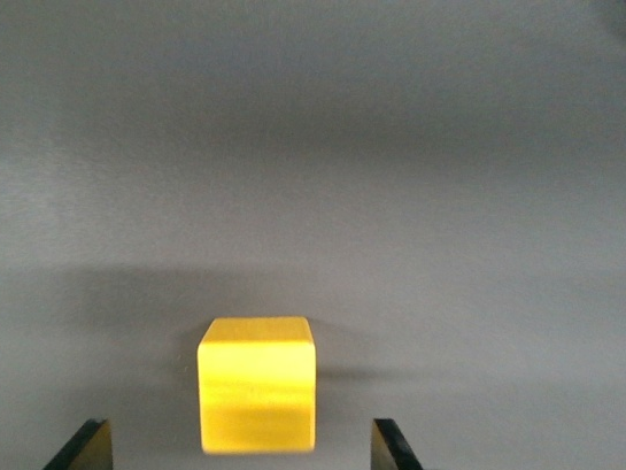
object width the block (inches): 1.9
